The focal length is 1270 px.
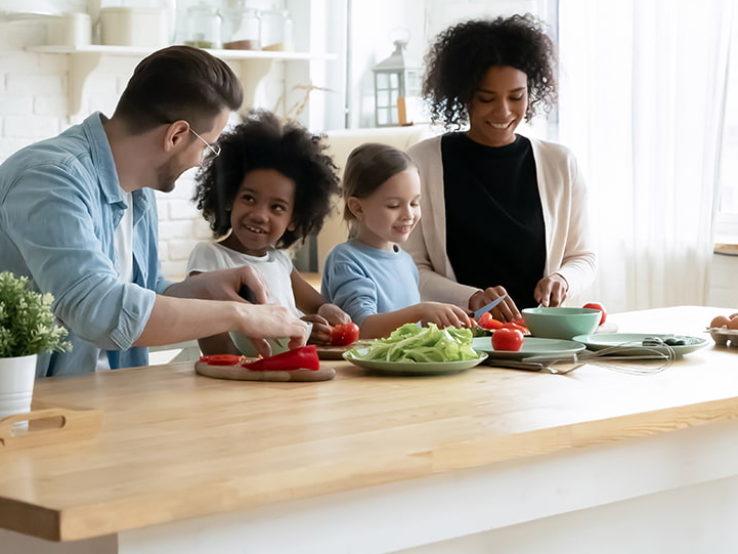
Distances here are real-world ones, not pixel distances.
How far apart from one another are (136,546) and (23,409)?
28 centimetres

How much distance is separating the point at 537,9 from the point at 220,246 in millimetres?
2231

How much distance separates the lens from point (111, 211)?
2.10 meters

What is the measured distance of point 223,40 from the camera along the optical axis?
4559 millimetres

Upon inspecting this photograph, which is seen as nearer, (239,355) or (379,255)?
(239,355)

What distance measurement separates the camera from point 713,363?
7.10 ft

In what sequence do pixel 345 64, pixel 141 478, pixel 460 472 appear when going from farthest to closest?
pixel 345 64, pixel 460 472, pixel 141 478

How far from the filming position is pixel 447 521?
153 cm

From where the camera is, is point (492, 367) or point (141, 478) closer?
point (141, 478)

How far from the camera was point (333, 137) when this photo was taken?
4652 mm

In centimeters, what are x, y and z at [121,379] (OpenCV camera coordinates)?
(-38, 16, 195)

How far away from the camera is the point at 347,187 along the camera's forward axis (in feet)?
9.05

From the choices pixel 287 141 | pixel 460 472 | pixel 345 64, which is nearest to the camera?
pixel 460 472

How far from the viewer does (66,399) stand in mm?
1759

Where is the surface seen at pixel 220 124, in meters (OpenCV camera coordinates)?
(-0.25, -0.26, 2.12)

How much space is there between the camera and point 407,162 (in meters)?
2.72

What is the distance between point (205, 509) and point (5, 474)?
0.69 ft

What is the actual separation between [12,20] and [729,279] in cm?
240

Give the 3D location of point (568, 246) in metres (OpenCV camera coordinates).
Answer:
(0.48, -0.07, 3.06)

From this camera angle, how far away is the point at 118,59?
14.3ft

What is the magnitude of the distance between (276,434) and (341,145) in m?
3.18

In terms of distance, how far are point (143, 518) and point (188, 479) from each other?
9 centimetres

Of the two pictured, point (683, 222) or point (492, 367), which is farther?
point (683, 222)
